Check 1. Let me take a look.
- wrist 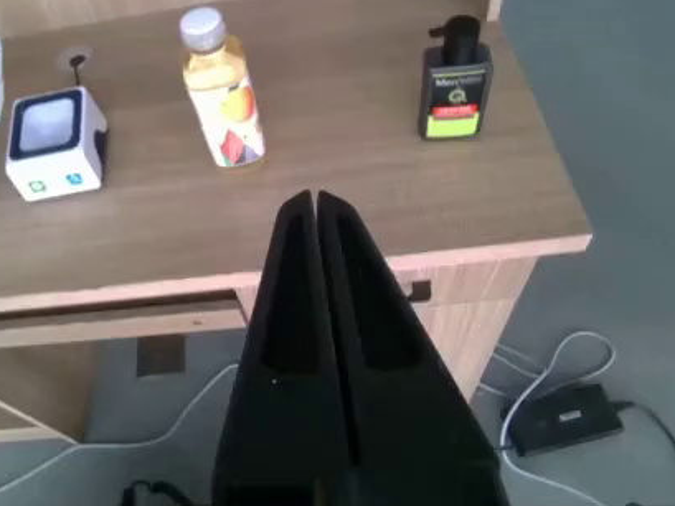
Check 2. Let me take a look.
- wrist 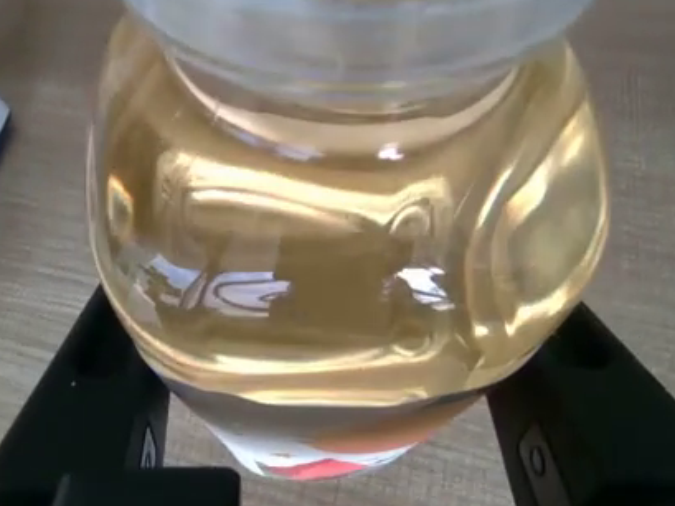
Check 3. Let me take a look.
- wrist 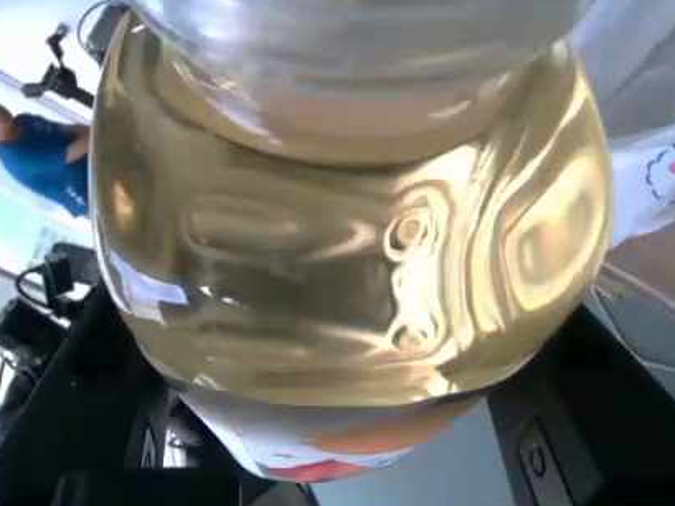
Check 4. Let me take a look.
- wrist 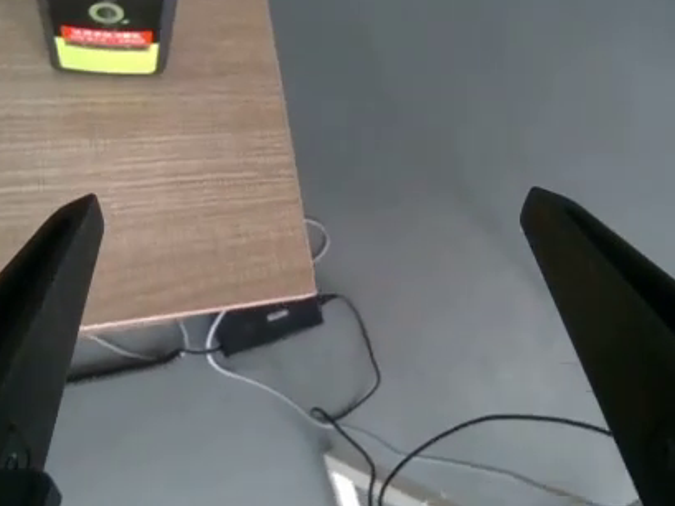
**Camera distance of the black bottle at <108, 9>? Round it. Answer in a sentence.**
From where the picture was taken, the black bottle at <108, 9> is about 0.23 metres away.

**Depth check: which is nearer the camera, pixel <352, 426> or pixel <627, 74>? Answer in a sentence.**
Out of pixel <352, 426> and pixel <627, 74>, closest to the camera is pixel <352, 426>.

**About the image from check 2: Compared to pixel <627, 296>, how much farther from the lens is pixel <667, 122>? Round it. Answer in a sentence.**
Relative to the camera, pixel <667, 122> is deeper than pixel <627, 296> by 0.03 metres.

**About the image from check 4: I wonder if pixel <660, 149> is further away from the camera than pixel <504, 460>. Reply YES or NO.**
YES

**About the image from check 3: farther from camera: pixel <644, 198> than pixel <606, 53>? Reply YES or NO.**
NO

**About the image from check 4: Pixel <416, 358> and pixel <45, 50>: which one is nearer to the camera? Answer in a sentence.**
In the depth comparison of pixel <416, 358> and pixel <45, 50>, the closer one is pixel <45, 50>.

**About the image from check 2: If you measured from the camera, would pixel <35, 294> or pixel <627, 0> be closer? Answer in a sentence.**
Of pixel <35, 294> and pixel <627, 0>, the camera is closer to pixel <35, 294>.

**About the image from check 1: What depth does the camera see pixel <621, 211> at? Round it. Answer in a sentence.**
The scene depth at pixel <621, 211> is 1.46 metres.

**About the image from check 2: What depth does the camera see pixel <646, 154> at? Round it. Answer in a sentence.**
Pixel <646, 154> lies at roughly 0.23 metres from the camera.

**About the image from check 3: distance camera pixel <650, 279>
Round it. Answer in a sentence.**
The picture puts pixel <650, 279> at a depth of 0.50 metres.

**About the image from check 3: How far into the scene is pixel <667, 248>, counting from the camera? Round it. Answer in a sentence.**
Measured from the camera, pixel <667, 248> is 0.50 metres away.

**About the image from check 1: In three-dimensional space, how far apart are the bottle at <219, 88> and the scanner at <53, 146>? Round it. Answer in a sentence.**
The Euclidean distance from the bottle at <219, 88> to the scanner at <53, 146> measures 0.22 metres.

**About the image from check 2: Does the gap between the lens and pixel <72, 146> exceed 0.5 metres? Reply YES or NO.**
NO

